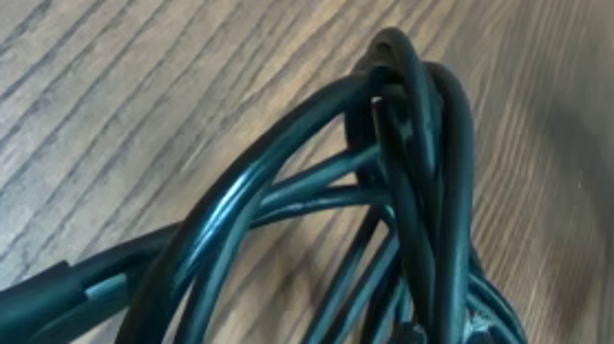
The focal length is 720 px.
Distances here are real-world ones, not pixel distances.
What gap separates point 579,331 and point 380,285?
4.15 inches

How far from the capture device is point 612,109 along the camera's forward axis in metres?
0.35

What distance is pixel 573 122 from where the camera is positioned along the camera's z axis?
0.32 metres

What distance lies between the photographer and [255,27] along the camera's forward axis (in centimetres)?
24.1

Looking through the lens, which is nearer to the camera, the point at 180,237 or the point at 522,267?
the point at 180,237

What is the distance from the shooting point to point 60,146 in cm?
19.7

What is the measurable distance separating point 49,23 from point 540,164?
0.645ft

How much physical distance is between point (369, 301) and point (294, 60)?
0.08 m

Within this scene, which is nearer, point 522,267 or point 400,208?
point 400,208

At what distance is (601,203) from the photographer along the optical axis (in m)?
0.32

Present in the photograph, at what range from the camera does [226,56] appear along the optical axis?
0.23m

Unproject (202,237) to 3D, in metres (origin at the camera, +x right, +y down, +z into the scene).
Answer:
(-0.016, 0.010, 0.119)

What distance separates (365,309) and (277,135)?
118mm

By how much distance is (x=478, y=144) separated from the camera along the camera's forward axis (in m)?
0.28

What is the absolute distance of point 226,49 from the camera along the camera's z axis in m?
0.23

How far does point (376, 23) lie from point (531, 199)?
0.318 ft

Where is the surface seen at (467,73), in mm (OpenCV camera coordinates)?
(67, -41, 292)

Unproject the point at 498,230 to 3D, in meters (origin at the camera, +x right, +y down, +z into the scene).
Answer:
(0.074, 0.023, 0.273)

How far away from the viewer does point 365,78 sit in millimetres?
124
